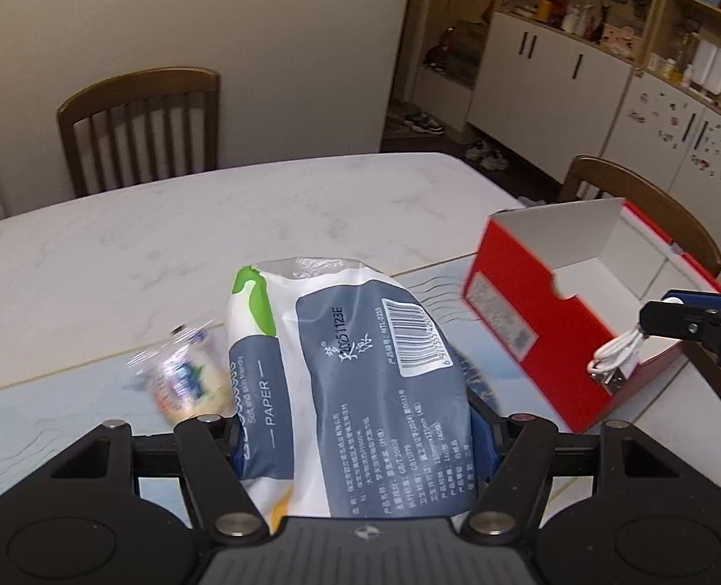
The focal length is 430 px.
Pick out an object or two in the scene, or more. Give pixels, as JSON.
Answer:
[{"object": "cable", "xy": [616, 362]}]

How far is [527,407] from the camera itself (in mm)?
383

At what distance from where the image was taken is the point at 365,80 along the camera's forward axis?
1.310m

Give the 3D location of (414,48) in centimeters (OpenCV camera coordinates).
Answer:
(39.5, -181.6, 285.2)

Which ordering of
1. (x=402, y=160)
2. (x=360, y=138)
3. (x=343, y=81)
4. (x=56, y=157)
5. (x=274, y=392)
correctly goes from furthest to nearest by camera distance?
(x=360, y=138) > (x=343, y=81) > (x=56, y=157) > (x=402, y=160) > (x=274, y=392)

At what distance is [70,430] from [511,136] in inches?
103.35

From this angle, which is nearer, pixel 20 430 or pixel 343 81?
pixel 20 430

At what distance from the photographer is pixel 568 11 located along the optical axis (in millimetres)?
2011

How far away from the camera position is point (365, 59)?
125.5cm

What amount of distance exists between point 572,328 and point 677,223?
0.717m

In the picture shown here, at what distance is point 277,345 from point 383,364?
0.108 feet

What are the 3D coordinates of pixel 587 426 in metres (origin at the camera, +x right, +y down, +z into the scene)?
(0.209, 0.124, 0.348)

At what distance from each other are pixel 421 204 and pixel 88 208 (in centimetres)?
48.1

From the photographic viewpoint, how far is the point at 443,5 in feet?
8.635

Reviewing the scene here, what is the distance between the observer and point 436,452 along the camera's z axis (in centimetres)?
11.5

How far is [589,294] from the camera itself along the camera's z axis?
0.523 metres

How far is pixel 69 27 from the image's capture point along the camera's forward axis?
0.745m

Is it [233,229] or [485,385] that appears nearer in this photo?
[485,385]
